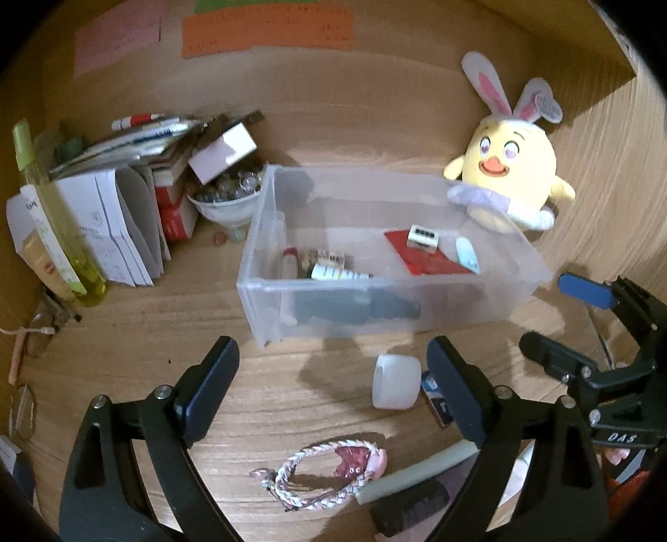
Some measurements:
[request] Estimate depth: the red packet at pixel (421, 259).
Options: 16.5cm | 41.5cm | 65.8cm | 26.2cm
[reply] 26.2cm
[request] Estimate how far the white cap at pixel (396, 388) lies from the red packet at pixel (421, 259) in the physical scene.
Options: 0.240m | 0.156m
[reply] 0.156m
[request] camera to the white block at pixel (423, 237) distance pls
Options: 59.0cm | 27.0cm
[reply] 27.0cm
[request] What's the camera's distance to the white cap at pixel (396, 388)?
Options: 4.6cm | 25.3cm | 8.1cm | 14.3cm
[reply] 14.3cm
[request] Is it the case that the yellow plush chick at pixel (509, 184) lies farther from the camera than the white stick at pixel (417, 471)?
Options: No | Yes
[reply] Yes
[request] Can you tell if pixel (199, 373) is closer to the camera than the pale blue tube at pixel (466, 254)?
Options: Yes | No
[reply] Yes
